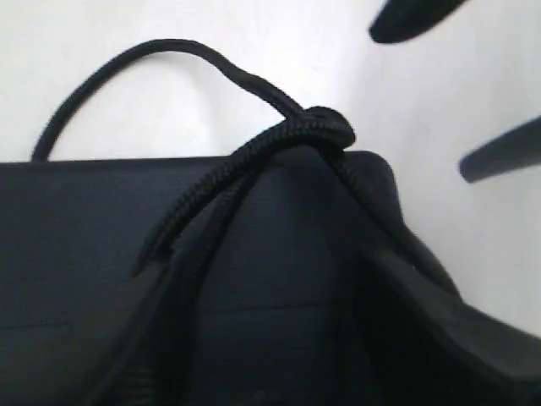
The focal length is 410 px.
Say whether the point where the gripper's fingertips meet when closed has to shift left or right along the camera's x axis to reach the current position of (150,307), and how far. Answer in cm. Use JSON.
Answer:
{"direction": "left", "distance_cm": 2.6}

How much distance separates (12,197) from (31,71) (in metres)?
0.117

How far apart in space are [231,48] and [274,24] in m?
0.031

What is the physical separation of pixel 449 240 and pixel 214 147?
132mm

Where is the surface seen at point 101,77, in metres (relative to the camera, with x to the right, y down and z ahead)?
(-0.091, -0.058, 0.229)

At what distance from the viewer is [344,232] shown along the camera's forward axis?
153mm

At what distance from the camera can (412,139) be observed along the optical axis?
233mm

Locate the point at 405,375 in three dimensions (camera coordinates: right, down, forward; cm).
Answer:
(2.7, 3.8, 8.4)

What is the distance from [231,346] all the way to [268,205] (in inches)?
1.96

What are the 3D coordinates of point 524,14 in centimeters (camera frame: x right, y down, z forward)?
(16.1, -10.7, 26.5)

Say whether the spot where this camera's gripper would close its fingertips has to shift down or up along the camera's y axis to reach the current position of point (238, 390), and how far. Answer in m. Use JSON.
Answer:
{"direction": "down", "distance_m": 0.033}

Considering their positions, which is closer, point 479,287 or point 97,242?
point 97,242

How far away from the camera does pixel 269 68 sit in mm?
241

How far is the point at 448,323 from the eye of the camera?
0.074 meters

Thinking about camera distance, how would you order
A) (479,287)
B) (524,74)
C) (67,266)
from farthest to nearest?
1. (524,74)
2. (479,287)
3. (67,266)

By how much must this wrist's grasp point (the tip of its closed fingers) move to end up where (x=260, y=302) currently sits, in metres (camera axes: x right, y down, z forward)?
(-0.004, 0.008, 0.023)

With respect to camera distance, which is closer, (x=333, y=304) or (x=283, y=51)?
(x=333, y=304)

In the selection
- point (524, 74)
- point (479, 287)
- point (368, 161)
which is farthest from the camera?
point (524, 74)

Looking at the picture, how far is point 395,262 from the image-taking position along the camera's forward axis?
10.1 cm

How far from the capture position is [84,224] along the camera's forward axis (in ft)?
0.477

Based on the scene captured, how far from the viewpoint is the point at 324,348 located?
139 millimetres

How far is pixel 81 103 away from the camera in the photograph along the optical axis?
227 mm

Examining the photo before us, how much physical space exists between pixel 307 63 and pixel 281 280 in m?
0.144

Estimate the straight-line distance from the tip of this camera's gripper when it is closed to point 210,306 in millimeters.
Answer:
31

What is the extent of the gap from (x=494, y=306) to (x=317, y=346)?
4.58 inches

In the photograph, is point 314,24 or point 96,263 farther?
point 314,24

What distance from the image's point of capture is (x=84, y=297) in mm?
137
